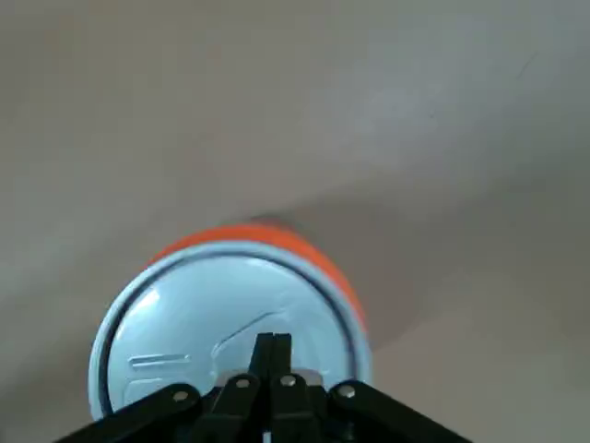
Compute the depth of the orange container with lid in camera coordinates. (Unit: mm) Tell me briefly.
Approximately 206mm.
